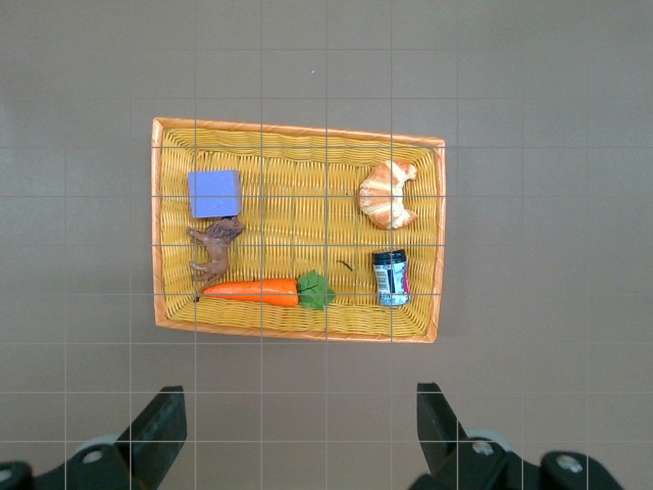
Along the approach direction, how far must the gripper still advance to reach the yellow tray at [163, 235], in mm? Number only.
369

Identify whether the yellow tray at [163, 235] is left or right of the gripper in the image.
left

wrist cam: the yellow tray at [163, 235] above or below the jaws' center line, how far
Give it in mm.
up 33

